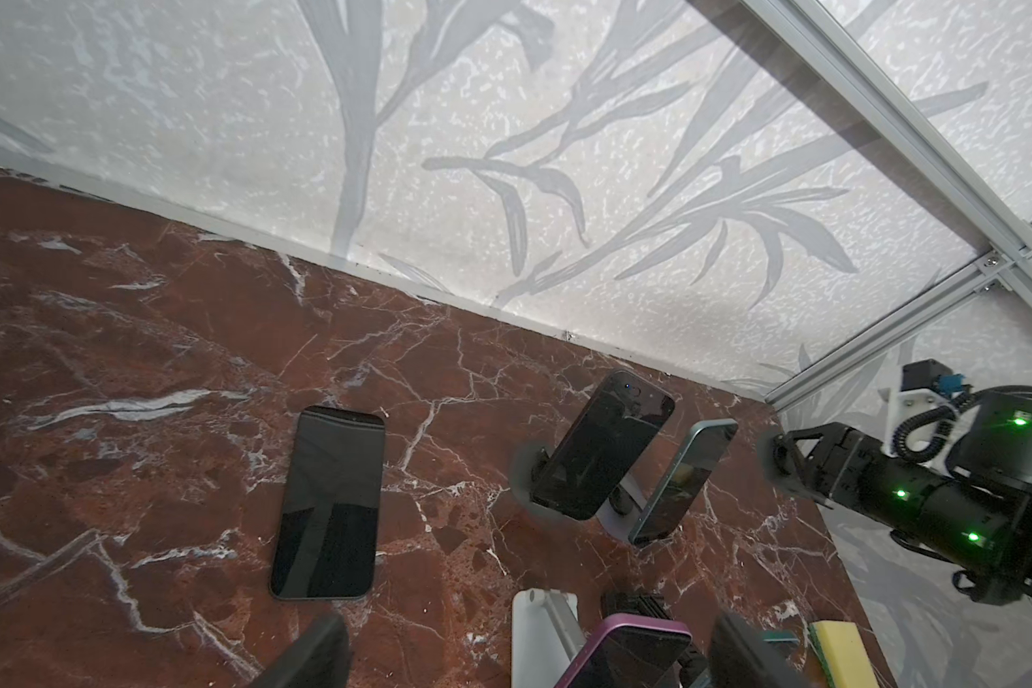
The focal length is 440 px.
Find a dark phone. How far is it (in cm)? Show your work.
Location: (330, 513)
Edge pixels: (320, 598), (337, 409)
Apparent size = √((337 − 320)² + (598 − 409)²) = 190 px
Physical size ≈ 14.3 cm
Distance = focal length × physical size ÷ apparent size = 440 × 14.3 ÷ 190 = 33.1 cm
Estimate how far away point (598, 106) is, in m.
0.42
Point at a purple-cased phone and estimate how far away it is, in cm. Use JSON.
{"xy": [634, 647], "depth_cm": 27.8}
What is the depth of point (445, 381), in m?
0.48
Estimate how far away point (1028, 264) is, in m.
0.59
